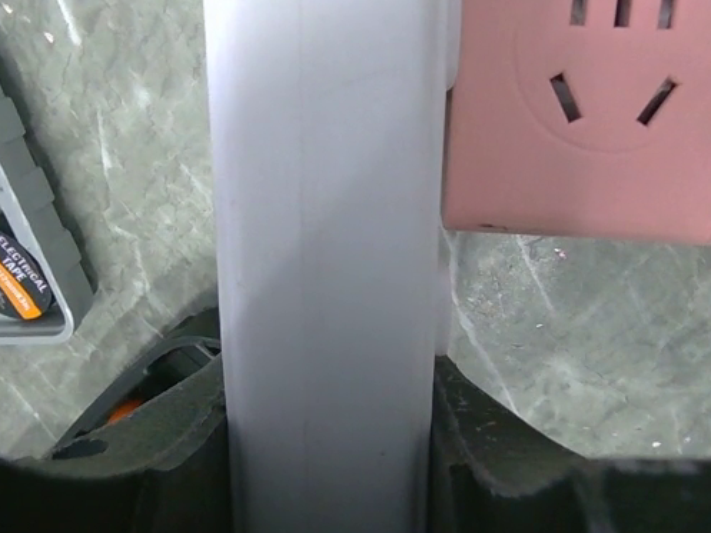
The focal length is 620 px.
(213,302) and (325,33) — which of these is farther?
(213,302)

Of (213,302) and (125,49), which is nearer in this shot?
(125,49)

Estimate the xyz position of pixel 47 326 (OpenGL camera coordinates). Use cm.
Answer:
(-12.4, -2.4, -25.1)

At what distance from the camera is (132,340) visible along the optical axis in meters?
0.272

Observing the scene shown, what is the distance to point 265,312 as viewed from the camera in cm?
8.6

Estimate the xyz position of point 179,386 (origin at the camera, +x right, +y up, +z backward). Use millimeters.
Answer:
(-29, -20, -102)

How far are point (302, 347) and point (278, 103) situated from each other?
0.109 ft

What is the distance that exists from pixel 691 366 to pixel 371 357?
0.552 feet

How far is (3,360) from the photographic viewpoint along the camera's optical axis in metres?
0.301

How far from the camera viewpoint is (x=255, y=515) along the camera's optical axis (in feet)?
0.313

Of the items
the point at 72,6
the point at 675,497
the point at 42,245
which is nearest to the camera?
the point at 675,497

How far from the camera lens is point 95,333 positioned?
275mm

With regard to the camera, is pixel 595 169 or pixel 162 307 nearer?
pixel 595 169

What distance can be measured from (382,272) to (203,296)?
177mm

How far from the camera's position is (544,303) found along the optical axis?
0.694ft

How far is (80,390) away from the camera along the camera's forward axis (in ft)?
0.978

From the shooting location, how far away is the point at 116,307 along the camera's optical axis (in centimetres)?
26.4

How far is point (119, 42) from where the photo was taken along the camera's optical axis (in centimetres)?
20.3

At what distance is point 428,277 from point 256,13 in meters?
0.040

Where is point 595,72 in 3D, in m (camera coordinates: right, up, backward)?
(0.038, 0.031, -0.097)

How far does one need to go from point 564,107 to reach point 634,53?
0.53 inches

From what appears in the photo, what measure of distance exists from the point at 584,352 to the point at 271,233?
0.549 feet

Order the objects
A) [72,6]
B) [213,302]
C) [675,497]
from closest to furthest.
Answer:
[675,497] < [72,6] < [213,302]
